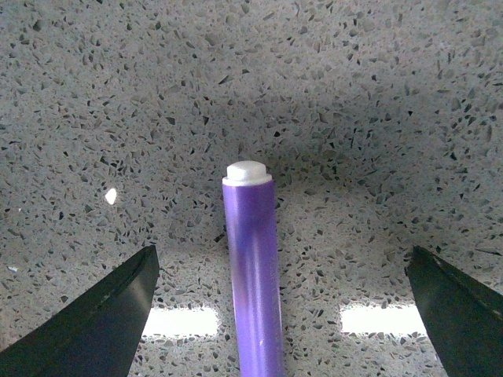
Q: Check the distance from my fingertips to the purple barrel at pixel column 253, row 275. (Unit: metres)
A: 0.01
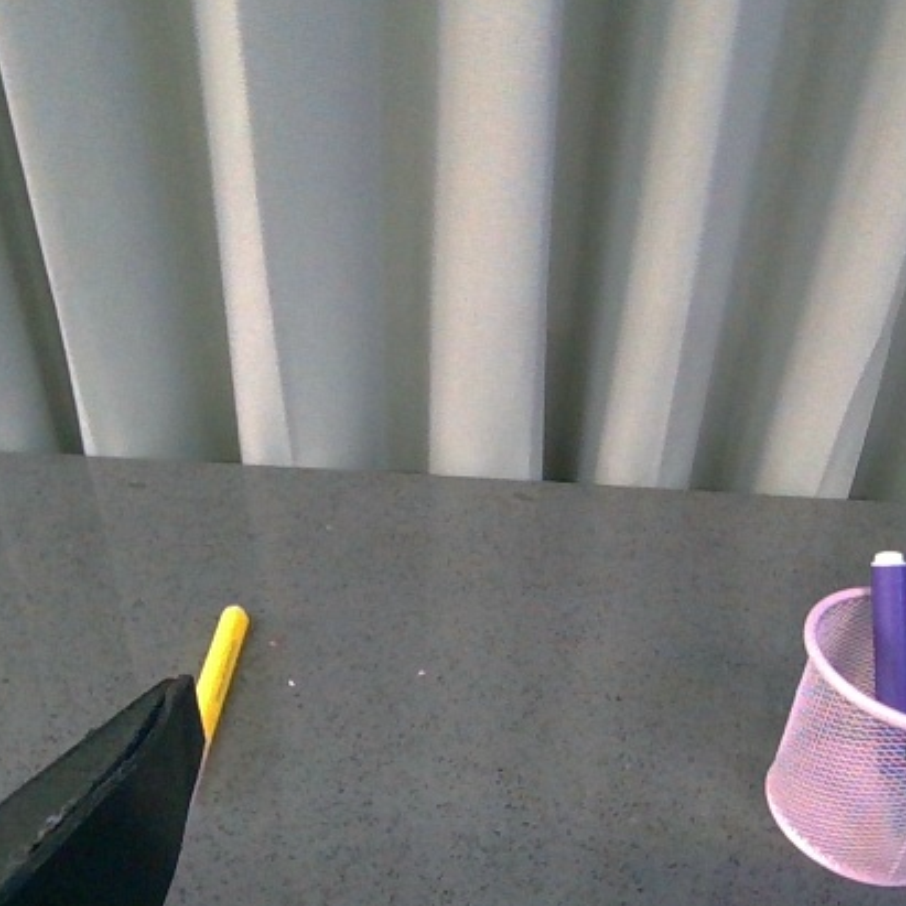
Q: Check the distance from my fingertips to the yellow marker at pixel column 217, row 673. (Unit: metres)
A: 0.38
